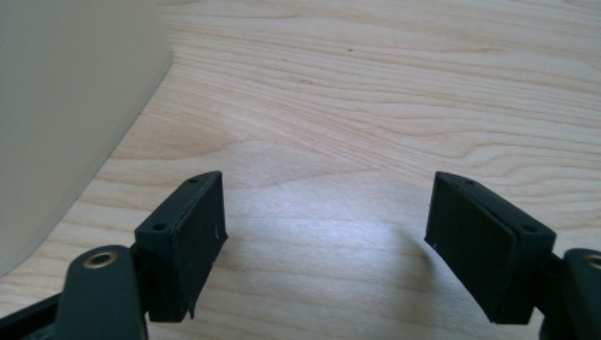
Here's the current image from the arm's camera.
[request] Which is at a greater distance from the camera, pixel (47, 31) or pixel (543, 165)?
[reply] Pixel (543, 165) is further.
[request] In this picture, how far from the camera is pixel (227, 68)? Give it in cm. Round it.
[reply] The camera is 16 centimetres from pixel (227, 68).
[request] Tell me whether pixel (260, 135) is closer to the camera than pixel (196, 53). Write 1 for yes and 0 for no.
[reply] 1
